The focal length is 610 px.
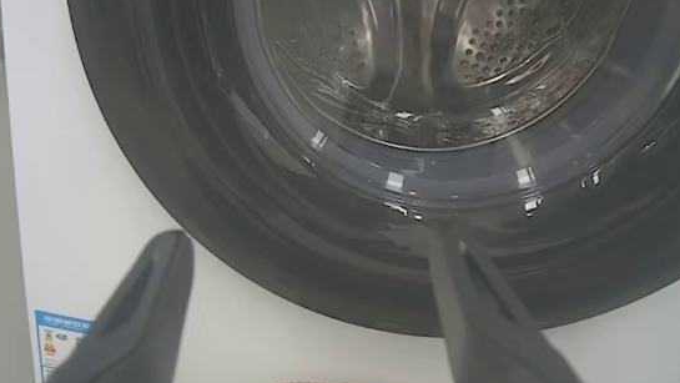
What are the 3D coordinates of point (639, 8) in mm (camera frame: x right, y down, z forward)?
(198, -122, 408)

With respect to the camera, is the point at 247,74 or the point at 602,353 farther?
the point at 602,353

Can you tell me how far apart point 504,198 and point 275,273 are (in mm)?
182

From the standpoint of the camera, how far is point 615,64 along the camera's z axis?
43.4 cm

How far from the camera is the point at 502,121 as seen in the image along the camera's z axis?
0.47 m

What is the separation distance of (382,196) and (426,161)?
4.6 cm

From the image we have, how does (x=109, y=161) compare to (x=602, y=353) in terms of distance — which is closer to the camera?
(x=109, y=161)

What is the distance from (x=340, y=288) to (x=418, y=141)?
0.422 ft

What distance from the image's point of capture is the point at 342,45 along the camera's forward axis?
44.9 centimetres

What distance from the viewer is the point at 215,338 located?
0.55 metres

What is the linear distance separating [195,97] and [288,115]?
76mm

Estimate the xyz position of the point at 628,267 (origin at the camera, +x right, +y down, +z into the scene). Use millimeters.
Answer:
(203, 54, 440)

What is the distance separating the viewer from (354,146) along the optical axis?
482 mm

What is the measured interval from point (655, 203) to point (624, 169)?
31 mm

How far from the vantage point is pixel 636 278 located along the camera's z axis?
441mm

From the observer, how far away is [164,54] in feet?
1.29

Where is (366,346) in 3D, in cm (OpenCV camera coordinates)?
(2.1, 13.7, 54.5)

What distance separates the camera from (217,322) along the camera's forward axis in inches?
21.09

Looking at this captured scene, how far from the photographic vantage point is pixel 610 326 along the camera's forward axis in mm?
528

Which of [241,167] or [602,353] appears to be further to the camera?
[602,353]

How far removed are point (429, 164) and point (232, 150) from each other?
6.16 inches
